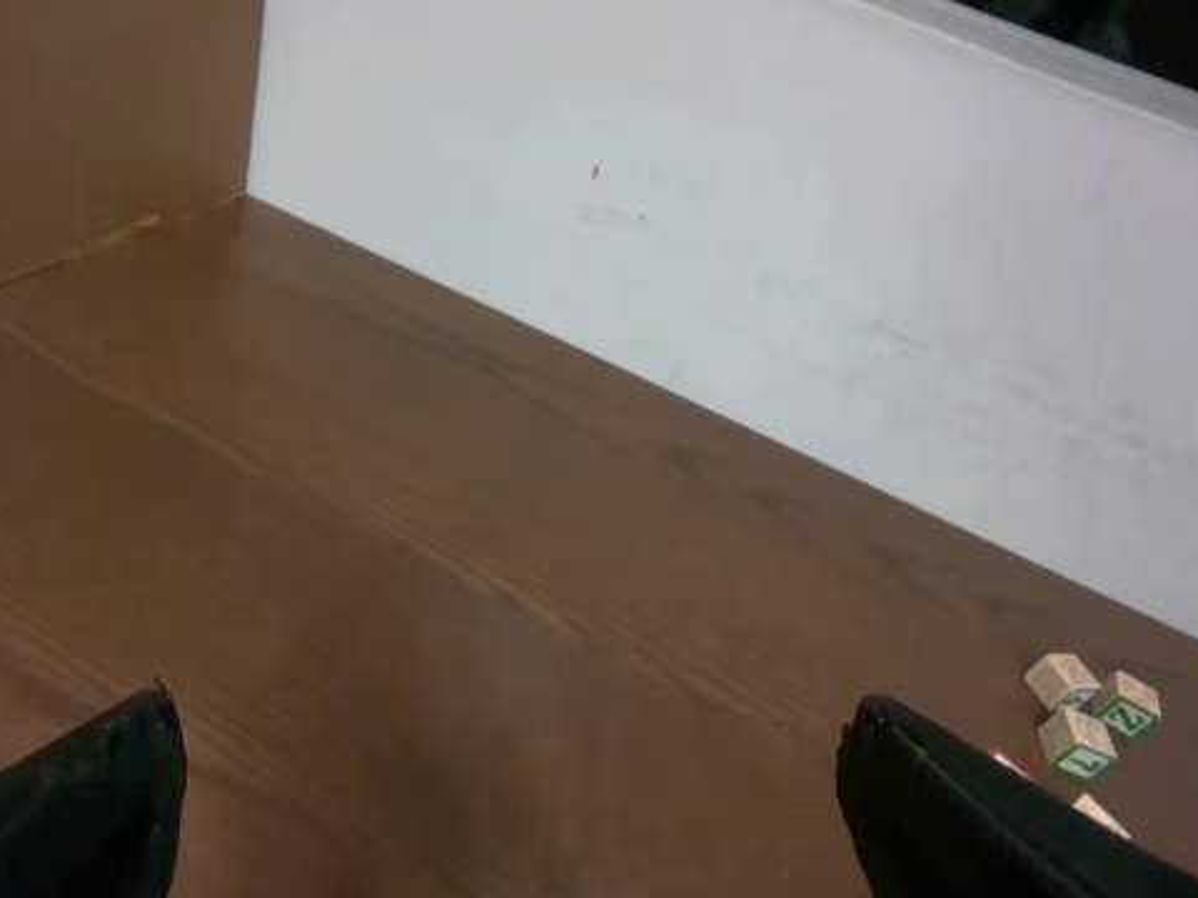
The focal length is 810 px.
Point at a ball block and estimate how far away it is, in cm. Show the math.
Position in the image: (1076, 744)
Edges: (1061, 712), (1093, 777)
Apparent size = √((1093 - 1061)² + (777 - 712)²) = 72 px
Real size ≈ 4.6 cm
Distance = focal length · real size / apparent size = 810 · 4.6 / 72 = 51.7 cm
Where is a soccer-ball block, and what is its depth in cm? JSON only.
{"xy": [1126, 709], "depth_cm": 56.9}
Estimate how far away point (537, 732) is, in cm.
45.3
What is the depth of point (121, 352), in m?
0.610
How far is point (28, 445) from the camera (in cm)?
51.4
